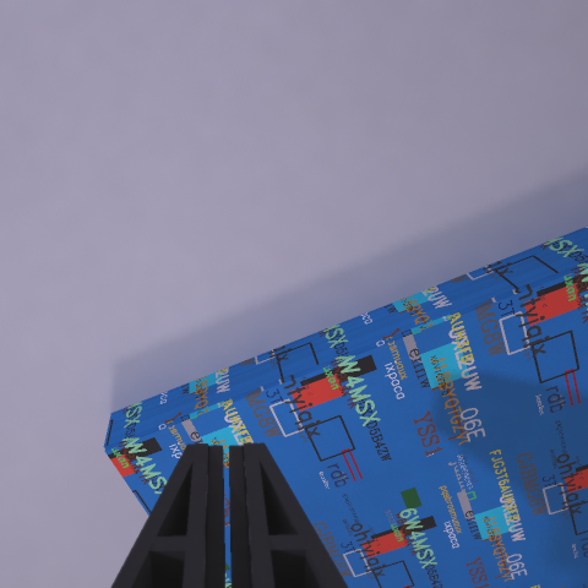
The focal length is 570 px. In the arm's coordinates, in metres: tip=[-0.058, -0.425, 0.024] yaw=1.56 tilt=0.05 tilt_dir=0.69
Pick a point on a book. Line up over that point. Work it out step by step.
Book: pixel (501, 415)
Where the gripper would land: (212, 267)
Gap right in the image ≈ 0.086 m
Gap up in the image ≈ -0.044 m
Image right, in the arm's axes = (cos(yaw), sin(yaw)) = (cos(1.56), sin(1.56)) = (0.011, 1.000)
Image up, in the arm's axes = (-sin(yaw), cos(yaw)) = (-1.000, 0.011)
Move = gap right * image right + gap up * image up = 0.086 * (0.011, 1.000) + (-0.044) * (-1.000, 0.011) = (0.045, 0.086) m
Target = tip + move = (-0.058, -0.425) + (0.045, 0.086) = (-0.013, -0.339) m
Distance to move = sqrt(0.045^2 + 0.086^2) = 0.097 m
Lined up to begin with (within 0.02 m)? 0.097 >= 0.02, so no
